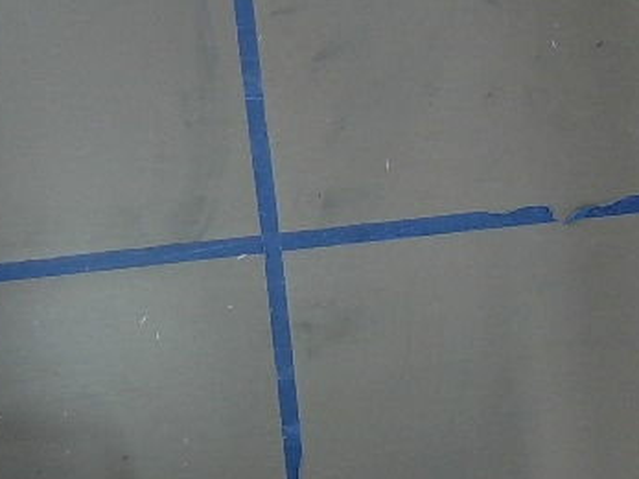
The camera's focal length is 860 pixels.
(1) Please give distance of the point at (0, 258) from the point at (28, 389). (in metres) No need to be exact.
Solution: My estimate is 0.07 metres.
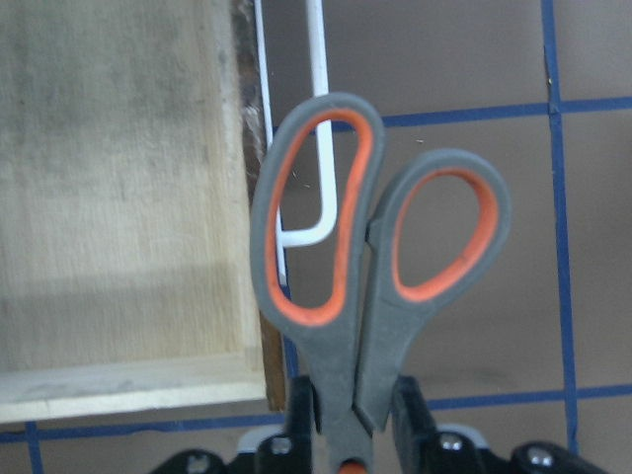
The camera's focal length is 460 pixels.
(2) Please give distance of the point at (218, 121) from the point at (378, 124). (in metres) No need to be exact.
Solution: My estimate is 0.15 metres.
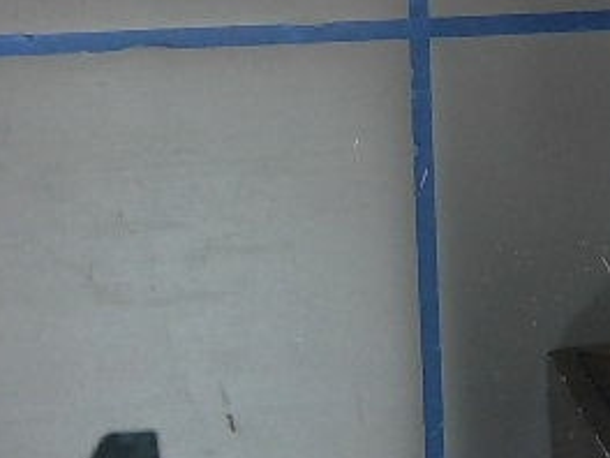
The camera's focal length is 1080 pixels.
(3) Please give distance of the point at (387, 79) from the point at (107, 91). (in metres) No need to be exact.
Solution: My estimate is 0.14 metres.
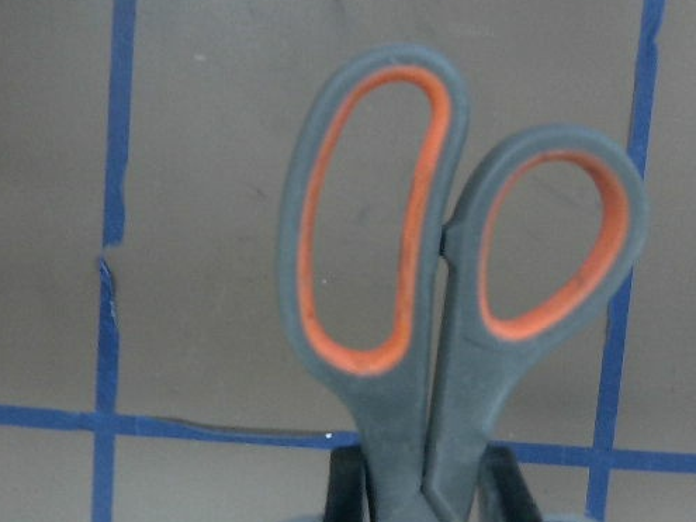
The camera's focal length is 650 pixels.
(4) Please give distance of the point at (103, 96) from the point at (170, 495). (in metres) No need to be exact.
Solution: My estimate is 0.19 metres.
